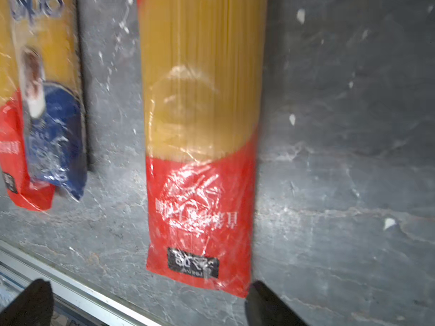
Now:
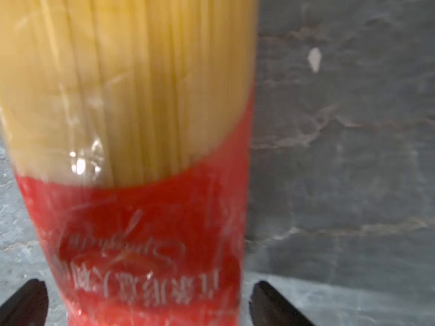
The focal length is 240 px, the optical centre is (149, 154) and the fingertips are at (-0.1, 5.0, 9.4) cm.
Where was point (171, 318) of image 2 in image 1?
[211, 236]
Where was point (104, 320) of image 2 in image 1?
[176, 236]
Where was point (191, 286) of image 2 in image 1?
[223, 218]
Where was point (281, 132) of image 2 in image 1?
[277, 153]
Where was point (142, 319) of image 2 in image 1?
[196, 235]
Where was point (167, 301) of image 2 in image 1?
[210, 224]
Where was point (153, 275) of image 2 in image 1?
[204, 210]
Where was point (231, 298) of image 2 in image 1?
[244, 234]
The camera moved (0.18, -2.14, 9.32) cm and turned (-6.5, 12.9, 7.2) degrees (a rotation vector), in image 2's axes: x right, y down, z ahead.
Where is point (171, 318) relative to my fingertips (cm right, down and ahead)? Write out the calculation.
Same point in image 1: (211, 236)
Lens distortion: small
Without the rotation = (211, 236) rotated by (6.5, -12.9, -7.2) degrees = (162, 200)
Parallax in y = 200 - 318 = -118 px
Pixels from centre = 200 - 154 = 46 px
Depth = (focal length * move down - pixels from centre * move ahead) / parallax = (240 * (-2.14) - 46 * 9.32) / (-118) = (-513.6 - 428.72) / (-118) = -942.32 / (-118) = 8.0 cm
Right of the camera: about 0.8 cm
Down from the camera: about 5.1 cm
Offset = (right, down, depth) - fingertips = (0.8, 5.1, 8.0) - (-0.1, 5.0, 9.4) = (0.9, 0.1, -1.4) cm
Between the fingers? yes
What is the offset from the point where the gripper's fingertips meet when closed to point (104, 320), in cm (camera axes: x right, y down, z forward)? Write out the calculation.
Same point in image 1: (176, 236)
Lens distortion: small
Without the rotation = (176, 236) rotated by (6.5, -12.9, -7.2) degrees = (130, 206)
Parallax in y = 206 - 320 = -114 px
Pixels from centre = 206 - 154 = 52 px
Depth = (focal length * move down - pixels from centre * move ahead) / parallax = (240 * (-2.14) - 52 * 9.32) / (-114) = (-513.6 - 484.64) / (-114) = -998.24 / (-114) = 8.8 cm
Right of the camera: about -1.6 cm
Down from the camera: about 5.7 cm
Offset = (right, down, depth) - fingertips = (-1.6, 5.7, 8.8) - (-0.1, 5.0, 9.4) = (-1.5, 0.7, -0.6) cm
Between the fingers? yes
